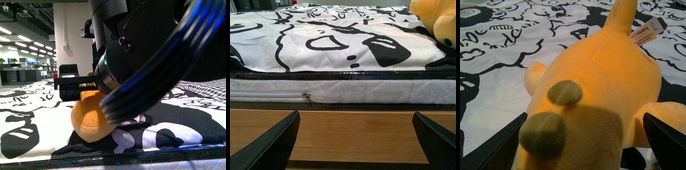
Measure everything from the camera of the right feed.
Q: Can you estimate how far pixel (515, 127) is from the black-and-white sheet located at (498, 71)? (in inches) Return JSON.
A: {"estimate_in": 10.1}
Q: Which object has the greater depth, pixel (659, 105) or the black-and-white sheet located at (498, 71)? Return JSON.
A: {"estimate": "black-and-white sheet located at (498, 71)"}
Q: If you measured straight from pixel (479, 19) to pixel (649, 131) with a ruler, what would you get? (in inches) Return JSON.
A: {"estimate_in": 27.0}
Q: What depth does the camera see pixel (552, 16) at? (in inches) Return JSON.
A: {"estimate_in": 23.2}
